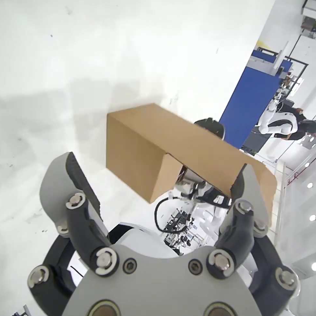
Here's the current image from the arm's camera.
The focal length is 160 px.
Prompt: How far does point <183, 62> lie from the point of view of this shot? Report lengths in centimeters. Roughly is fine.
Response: 22 centimeters from the camera.

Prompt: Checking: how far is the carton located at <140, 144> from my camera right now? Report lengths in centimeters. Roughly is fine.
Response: Estimated at 15 centimeters.

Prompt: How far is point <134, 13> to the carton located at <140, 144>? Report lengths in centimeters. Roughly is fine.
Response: They're about 11 centimeters apart.

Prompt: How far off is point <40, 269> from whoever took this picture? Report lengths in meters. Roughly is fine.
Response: Close to 0.07 meters.

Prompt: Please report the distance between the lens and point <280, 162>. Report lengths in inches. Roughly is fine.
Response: 250 inches or so.

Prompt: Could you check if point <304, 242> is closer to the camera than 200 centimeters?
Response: no

